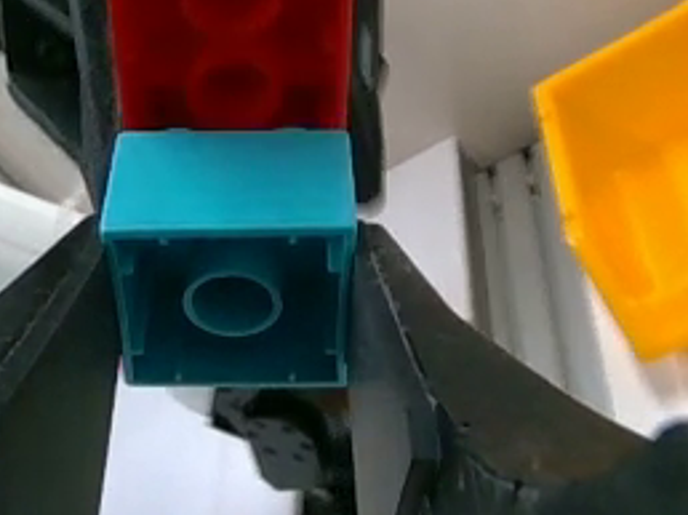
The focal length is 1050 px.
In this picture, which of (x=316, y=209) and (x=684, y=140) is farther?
(x=684, y=140)

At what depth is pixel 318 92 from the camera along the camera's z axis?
5.57 inches

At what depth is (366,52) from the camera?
0.17 metres

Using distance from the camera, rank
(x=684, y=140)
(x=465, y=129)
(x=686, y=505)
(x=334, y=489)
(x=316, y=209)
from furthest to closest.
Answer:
(x=465, y=129) → (x=684, y=140) → (x=334, y=489) → (x=316, y=209) → (x=686, y=505)

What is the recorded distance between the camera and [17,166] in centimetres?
78.7

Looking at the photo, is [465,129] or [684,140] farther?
[465,129]

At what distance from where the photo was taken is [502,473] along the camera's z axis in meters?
0.07

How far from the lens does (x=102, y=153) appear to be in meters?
0.17

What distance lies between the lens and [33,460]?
3.75 inches

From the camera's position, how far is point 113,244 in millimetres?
130

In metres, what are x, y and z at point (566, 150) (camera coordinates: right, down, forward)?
(0.119, -0.059, 0.572)

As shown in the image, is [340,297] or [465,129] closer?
[340,297]

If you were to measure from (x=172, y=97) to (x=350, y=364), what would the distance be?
0.04 meters

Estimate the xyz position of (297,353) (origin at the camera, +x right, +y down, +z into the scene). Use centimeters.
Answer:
(-0.7, 1.3, 14.4)

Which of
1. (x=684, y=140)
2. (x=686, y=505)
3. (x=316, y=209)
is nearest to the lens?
(x=686, y=505)

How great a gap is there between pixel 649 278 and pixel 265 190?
461 millimetres

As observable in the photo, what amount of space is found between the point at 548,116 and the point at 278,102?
18.41 inches

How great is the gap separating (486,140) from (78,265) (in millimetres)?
678

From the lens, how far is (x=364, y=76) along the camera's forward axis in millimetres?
165

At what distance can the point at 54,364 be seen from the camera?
0.335ft

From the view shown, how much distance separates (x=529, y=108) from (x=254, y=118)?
2.112 ft

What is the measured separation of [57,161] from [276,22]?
69.8 cm

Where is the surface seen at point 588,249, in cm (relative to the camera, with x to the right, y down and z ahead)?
(11.6, -0.5, 51.5)
